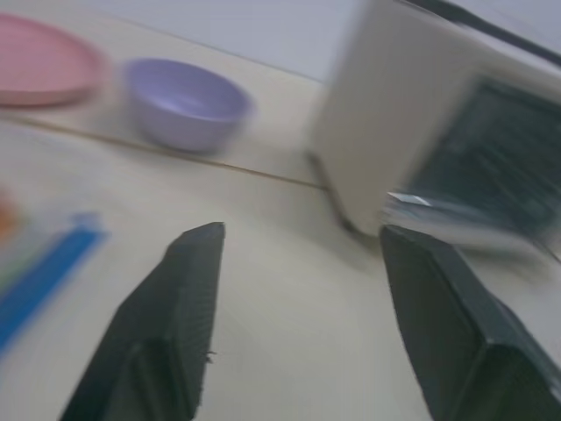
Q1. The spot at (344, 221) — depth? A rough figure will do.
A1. 0.31 m

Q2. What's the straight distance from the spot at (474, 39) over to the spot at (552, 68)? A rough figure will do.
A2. 0.07 m

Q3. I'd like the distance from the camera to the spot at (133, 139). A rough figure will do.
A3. 0.31 m

